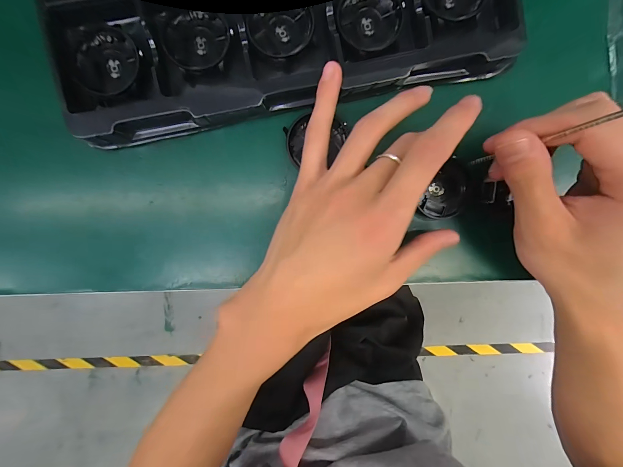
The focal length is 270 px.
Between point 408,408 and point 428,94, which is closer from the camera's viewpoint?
point 428,94

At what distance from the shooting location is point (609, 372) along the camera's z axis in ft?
0.632

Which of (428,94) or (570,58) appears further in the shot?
(570,58)

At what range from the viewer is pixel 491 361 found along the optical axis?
40.99 inches

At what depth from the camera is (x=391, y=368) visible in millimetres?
367

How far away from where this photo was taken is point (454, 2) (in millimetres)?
192

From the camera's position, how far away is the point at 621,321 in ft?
0.561

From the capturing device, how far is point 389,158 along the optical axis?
153mm

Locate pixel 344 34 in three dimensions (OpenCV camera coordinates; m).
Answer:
(0.022, -0.135, 0.185)

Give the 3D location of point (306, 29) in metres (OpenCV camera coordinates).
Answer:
(-0.003, -0.141, 0.188)

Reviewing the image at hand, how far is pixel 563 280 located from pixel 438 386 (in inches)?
43.77

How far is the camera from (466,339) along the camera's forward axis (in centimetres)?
103.5

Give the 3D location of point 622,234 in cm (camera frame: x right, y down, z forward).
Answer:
(15.5, 0.0, 13.7)

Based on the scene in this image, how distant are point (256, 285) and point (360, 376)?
0.892ft

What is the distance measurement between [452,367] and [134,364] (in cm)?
123.7

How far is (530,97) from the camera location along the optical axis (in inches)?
8.05

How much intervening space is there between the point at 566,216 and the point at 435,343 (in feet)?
3.440

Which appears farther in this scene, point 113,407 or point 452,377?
point 113,407

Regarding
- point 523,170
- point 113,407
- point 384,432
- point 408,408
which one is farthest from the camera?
point 113,407

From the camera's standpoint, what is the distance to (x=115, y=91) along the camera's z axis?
0.188 meters

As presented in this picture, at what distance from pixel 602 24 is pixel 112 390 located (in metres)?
1.613

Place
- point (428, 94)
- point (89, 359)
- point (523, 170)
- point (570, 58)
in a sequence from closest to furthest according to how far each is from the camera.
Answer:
point (523, 170)
point (428, 94)
point (570, 58)
point (89, 359)

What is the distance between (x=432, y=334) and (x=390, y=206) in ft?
3.524
